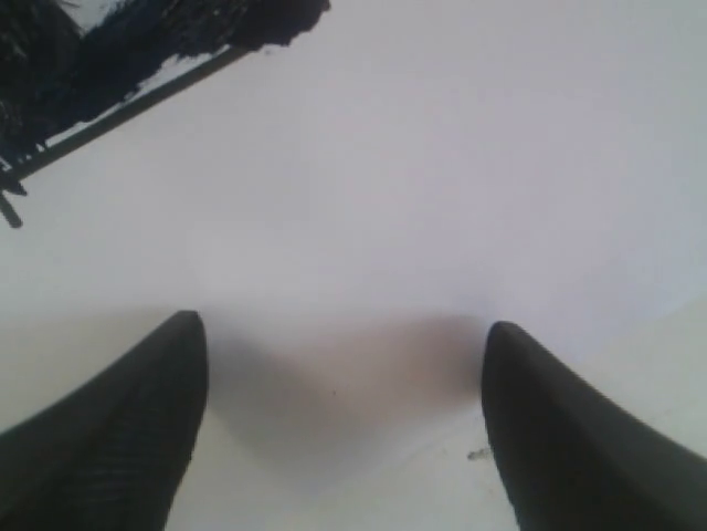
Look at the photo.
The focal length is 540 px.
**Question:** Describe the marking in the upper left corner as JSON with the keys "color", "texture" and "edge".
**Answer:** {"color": "black", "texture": "rough, brushy strokes", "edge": "ragged, with a straight dark line along the lower side"}

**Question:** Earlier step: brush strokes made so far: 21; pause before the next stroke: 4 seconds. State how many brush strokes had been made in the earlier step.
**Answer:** 21 brush strokes had been made.

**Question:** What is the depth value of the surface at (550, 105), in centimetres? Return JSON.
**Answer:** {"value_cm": 12.6}

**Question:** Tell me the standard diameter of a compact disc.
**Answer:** A standard compact disc is 120 millimetres in diameter.

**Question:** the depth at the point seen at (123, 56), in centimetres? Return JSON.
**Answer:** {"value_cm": 11.9}

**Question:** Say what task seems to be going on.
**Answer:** The gripper seems to be working over a sheet that is being painted or marked in black.

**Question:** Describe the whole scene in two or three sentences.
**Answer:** A close view shows a pale, white surface that looks like a sheet of paper, with a patch of rough black strokes and a straight dark line in the upper left corner. Two dark, blurry gripper fingers reach in from the lower left and lower right. Between them is a blurry shadowed area with a faint reddish-brown tint, and a small dark mark sits near the right finger.

